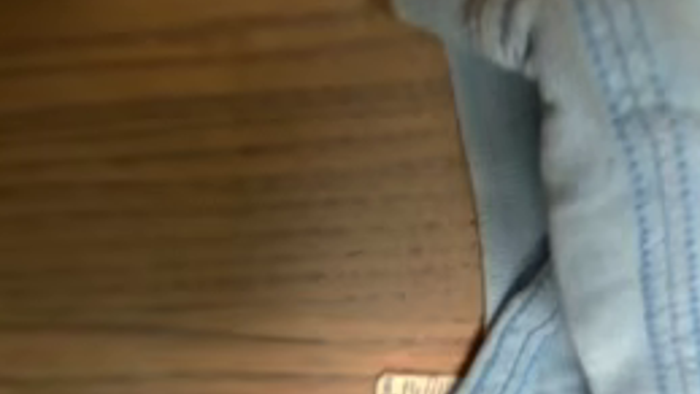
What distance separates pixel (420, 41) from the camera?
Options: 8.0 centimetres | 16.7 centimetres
16.7 centimetres

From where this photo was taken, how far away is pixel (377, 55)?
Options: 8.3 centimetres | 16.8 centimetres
16.8 centimetres

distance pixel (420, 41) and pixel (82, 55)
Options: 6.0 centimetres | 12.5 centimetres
6.0 centimetres

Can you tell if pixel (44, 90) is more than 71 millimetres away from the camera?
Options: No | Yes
Yes

